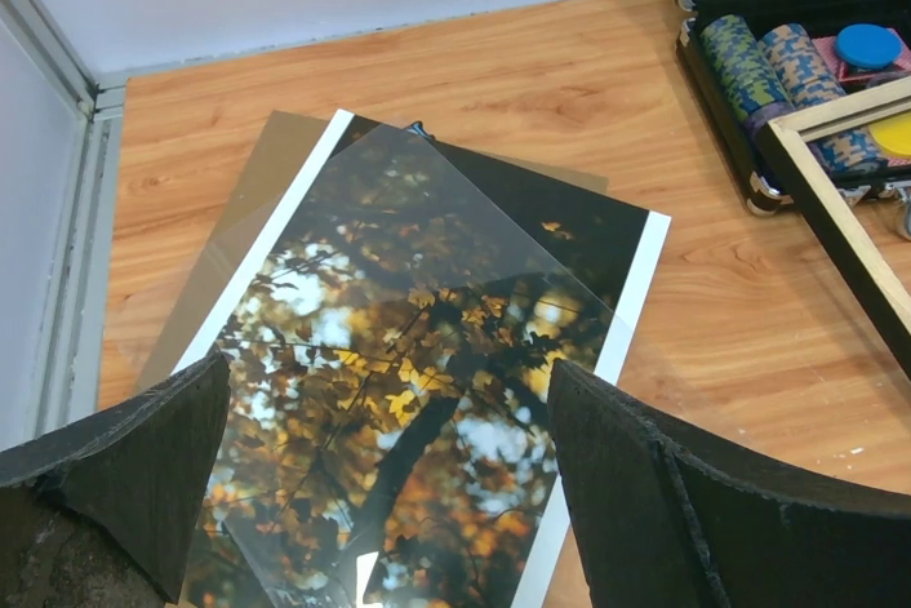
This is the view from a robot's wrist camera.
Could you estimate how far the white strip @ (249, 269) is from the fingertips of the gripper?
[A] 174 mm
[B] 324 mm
B
